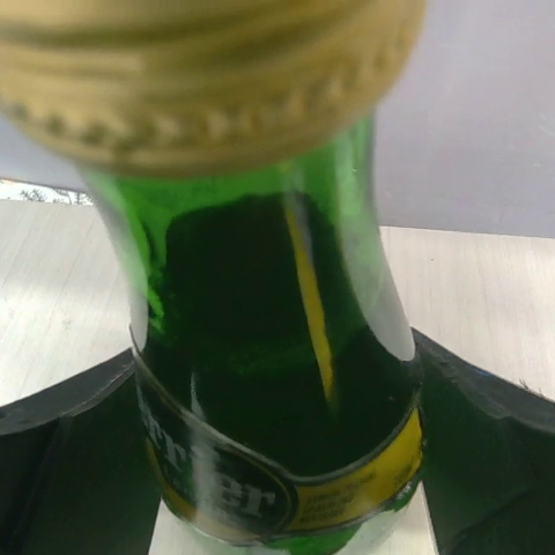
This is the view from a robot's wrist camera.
Operator: Is the bottle located at (275, 434) inside 3.8 centimetres of the manipulator's finger tips? Reply YES or NO.
Robot: NO
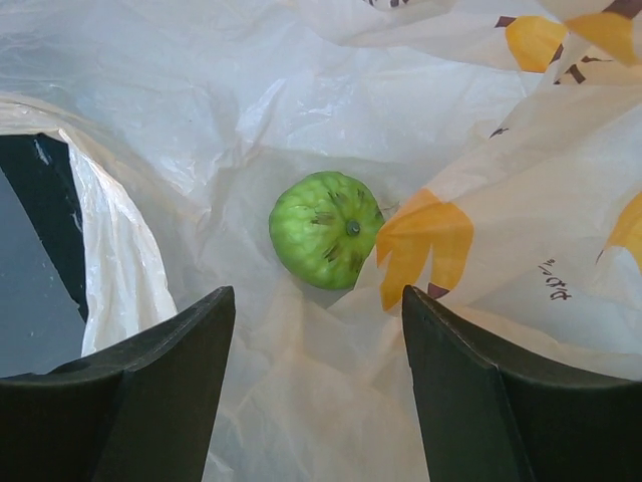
Operator: Is the green round fruit inside 14 centimetres of the manipulator's finger tips? Reply YES or NO.
Robot: YES
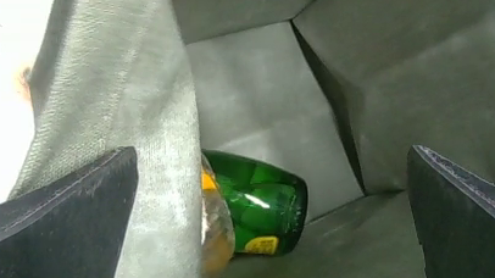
Operator: Is the green bottle inside 13 centimetres of the manipulator's finger tips? Reply YES or NO.
Robot: NO
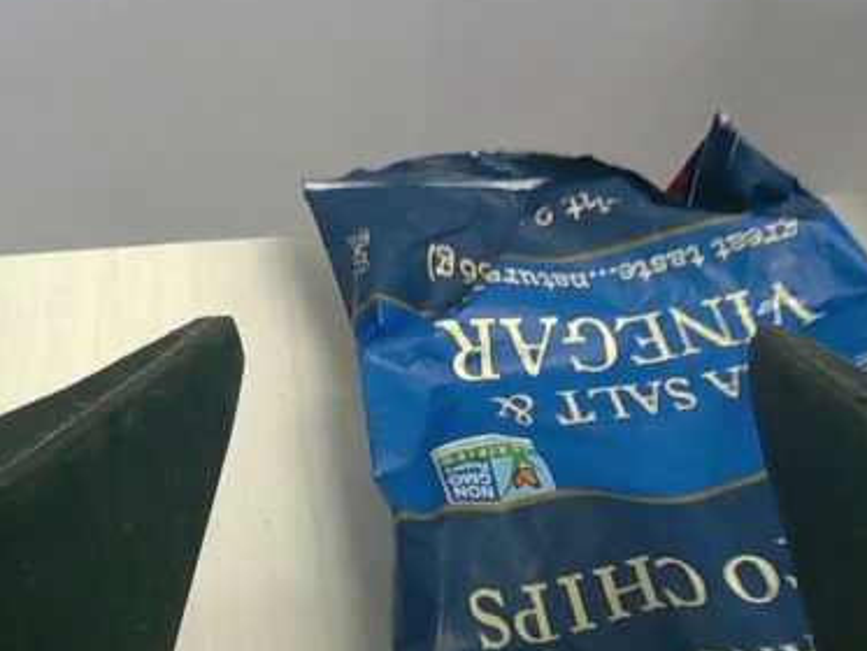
Operator: Is the blue snack bag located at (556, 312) inside 2 centimetres of the manipulator's finger tips? Reply YES or NO.
Robot: NO
